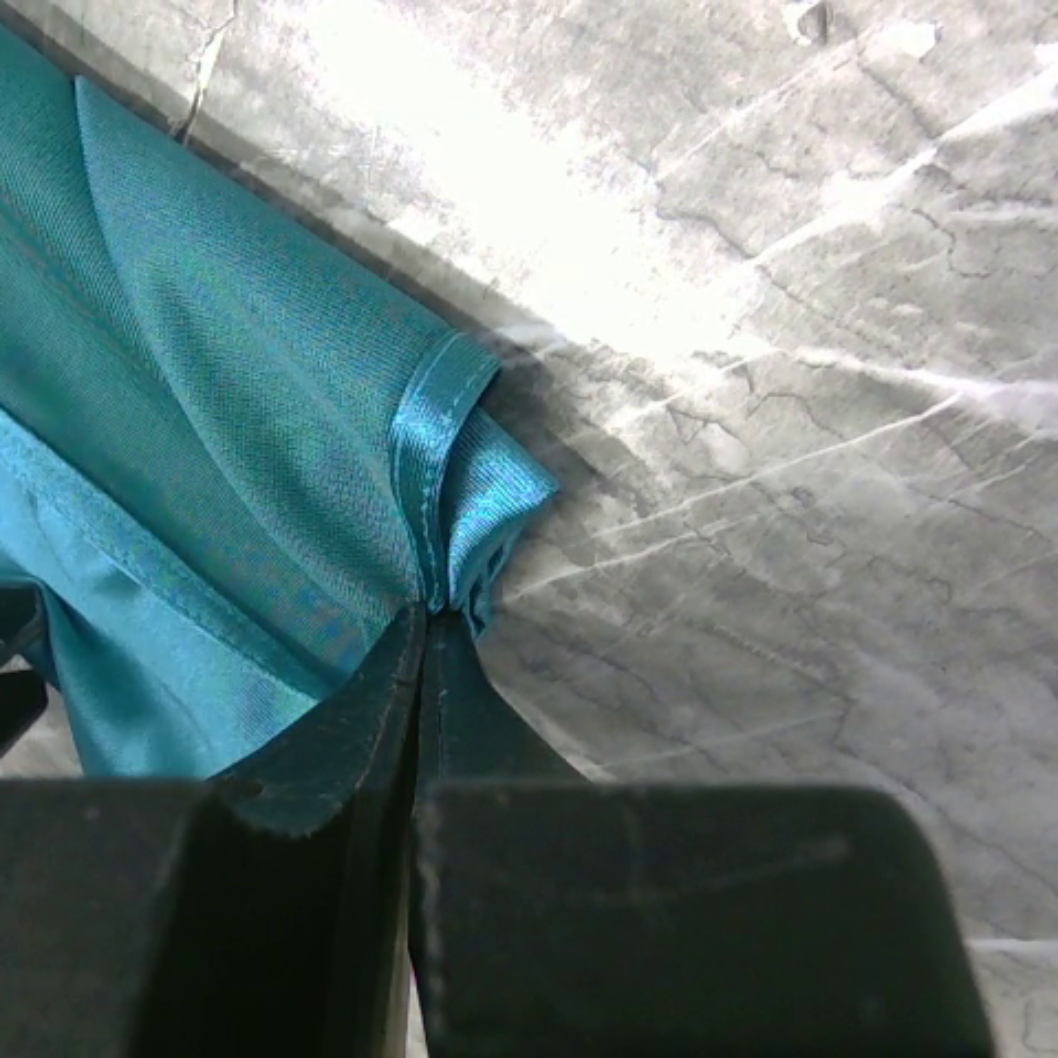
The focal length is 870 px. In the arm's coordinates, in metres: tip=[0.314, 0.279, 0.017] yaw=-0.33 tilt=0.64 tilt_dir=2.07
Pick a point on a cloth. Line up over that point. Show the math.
Cloth: at (49, 358)
Going straight down, the gripper lands at: (443, 618)
Offset right in the picture ~ -0.077 m
Offset up in the picture ~ 0.040 m
Picture right, in the arm's axes = (cos(yaw), sin(yaw)) = (cos(-0.33), sin(-0.33)) = (0.946, -0.324)
Picture up, in the arm's axes = (-sin(yaw), cos(yaw)) = (0.324, 0.946)
Move = offset right * picture right + offset up * picture up = -0.077 * (0.946, -0.324) + 0.040 * (0.324, 0.946) = (-0.060, 0.063) m
New position = tip + move = (0.314, 0.279) + (-0.060, 0.063) = (0.254, 0.342) m
Distance to move = sqrt((-0.060)**2 + 0.063**2) = 0.087 m
Lined up to begin with (within 0.02 m)? 0.087 >= 0.02, so no
